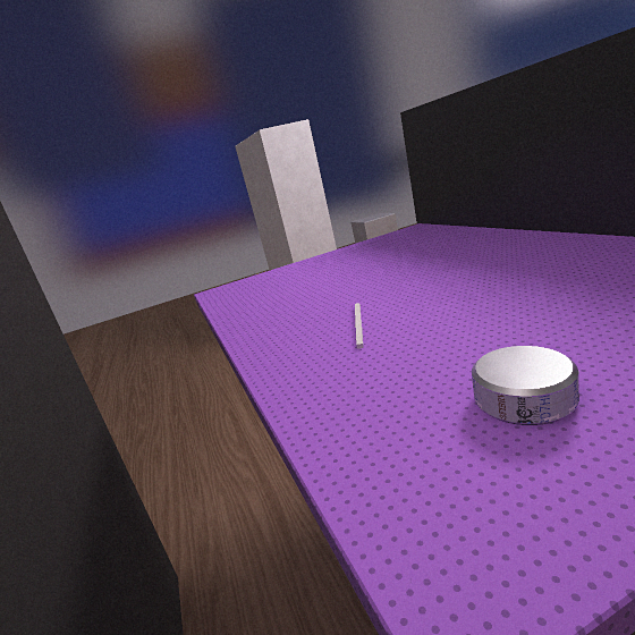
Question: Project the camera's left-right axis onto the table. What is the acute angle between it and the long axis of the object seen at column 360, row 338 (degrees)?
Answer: 86°

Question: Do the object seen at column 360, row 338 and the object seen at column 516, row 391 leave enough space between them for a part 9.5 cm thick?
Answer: yes

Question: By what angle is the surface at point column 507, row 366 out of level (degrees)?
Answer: 0°

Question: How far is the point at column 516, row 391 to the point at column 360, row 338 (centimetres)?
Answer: 25.9 cm

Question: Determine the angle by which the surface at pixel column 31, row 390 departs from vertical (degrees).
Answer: 0°

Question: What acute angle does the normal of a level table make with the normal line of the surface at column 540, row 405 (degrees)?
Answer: 90°

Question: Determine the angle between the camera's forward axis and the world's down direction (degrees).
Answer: 71°

